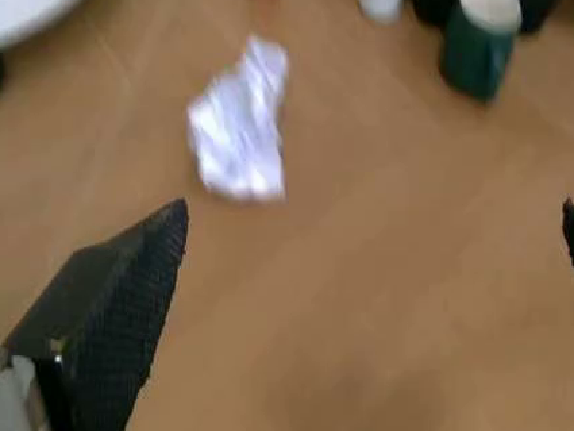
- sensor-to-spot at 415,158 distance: 53.6 centimeters
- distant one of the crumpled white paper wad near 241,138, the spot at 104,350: the crumpled white paper wad near 241,138
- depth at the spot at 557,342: 42.5 centimeters
